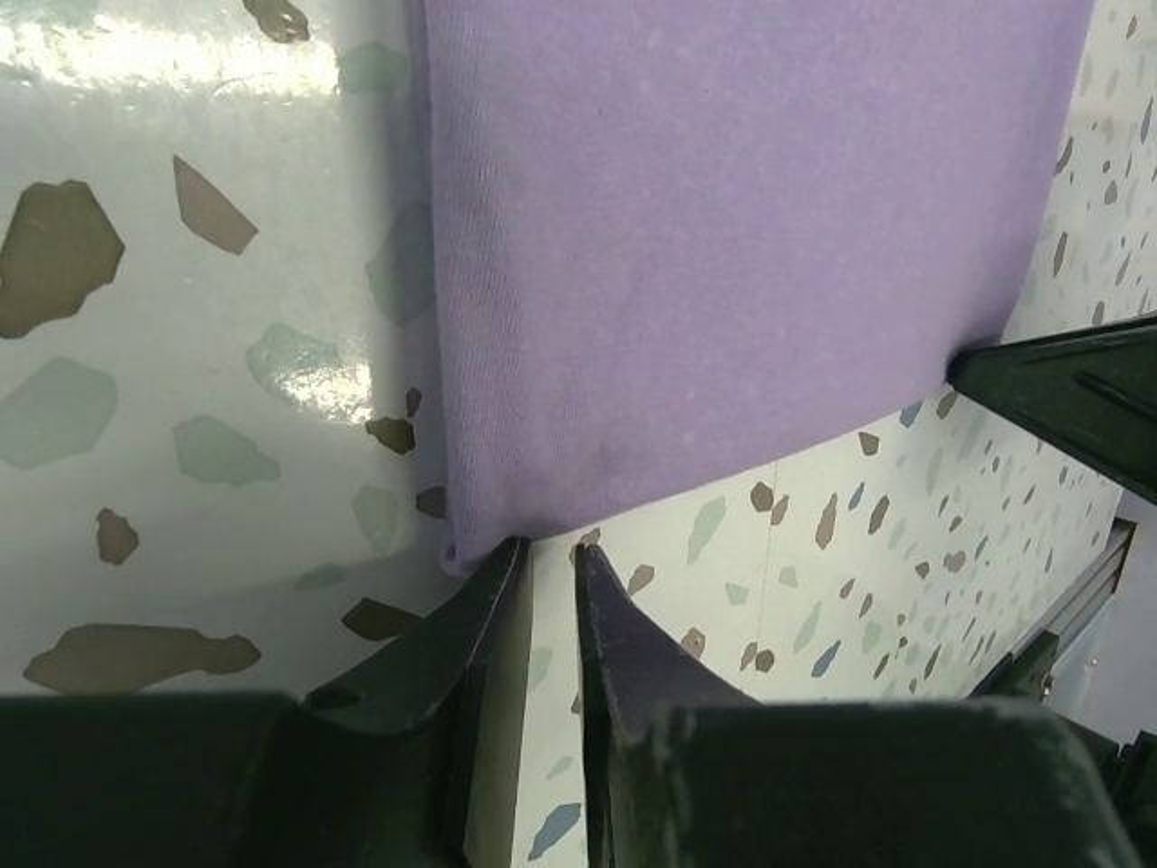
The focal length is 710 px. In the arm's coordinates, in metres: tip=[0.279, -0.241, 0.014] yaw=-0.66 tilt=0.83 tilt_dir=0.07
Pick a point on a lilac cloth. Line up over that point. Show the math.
Lilac cloth: pixel (729, 221)
Going straight down, the gripper lands at: (542, 550)
Gap right in the picture ≈ 0.049 m
Gap up in the picture ≈ 0.067 m
Picture right, in the arm's axes = (cos(yaw), sin(yaw)) = (cos(-0.66), sin(-0.66)) = (0.790, -0.613)
Picture up, in the arm's axes = (-sin(yaw), cos(yaw)) = (0.613, 0.790)
Move = gap right · picture right + gap up · picture up = 0.049 · (0.790, -0.613) + 0.067 · (0.613, 0.790) = (0.080, 0.023) m
New position = tip + move = (0.279, -0.241) + (0.080, 0.023) = (0.359, -0.218) m
Distance to move = √(0.080² + 0.023²) = 0.083 m
Lined up to begin with (within 0.02 m)? 0.083 ≥ 0.02, so no
